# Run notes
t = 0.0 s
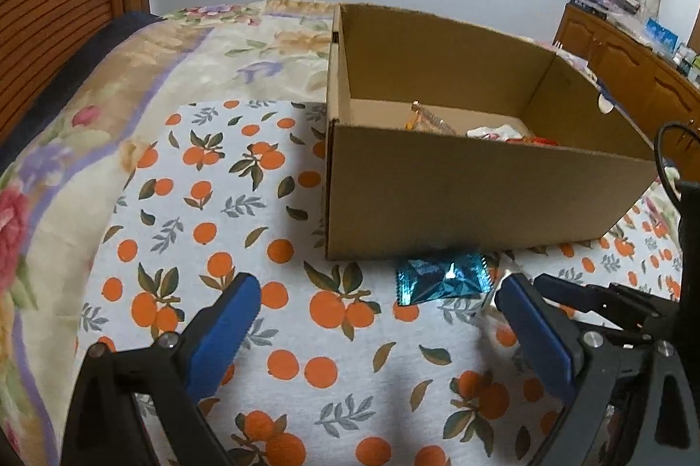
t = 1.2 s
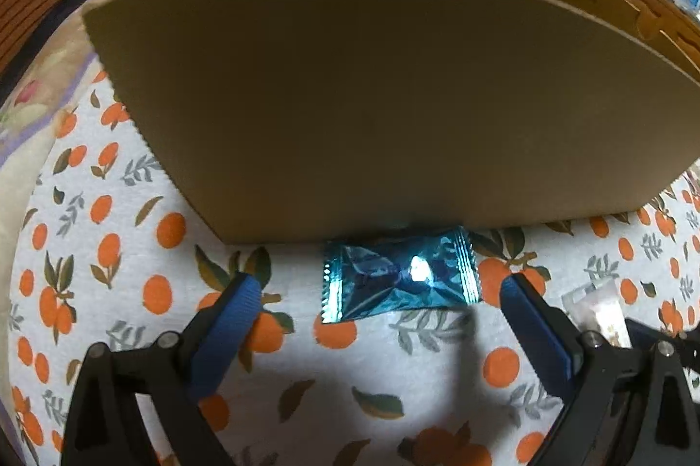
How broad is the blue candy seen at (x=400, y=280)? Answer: 3.4 cm
